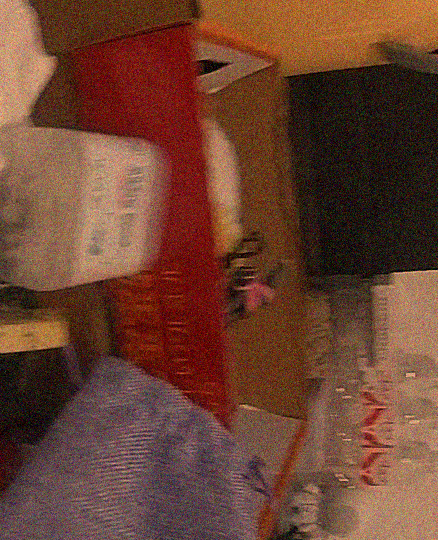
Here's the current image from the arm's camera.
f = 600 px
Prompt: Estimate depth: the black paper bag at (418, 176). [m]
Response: 0.633 metres.

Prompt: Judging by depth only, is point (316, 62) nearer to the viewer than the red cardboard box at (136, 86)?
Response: Nope.

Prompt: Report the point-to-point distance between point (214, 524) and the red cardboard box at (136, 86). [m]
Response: 0.201 metres.

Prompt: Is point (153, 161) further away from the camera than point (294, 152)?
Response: Nope.

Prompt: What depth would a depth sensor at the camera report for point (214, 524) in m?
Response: 0.199 metres.

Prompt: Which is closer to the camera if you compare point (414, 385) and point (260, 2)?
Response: Point (260, 2).

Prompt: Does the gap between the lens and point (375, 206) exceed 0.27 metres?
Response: Yep.

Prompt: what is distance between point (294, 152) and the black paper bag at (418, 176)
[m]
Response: 0.141 metres.

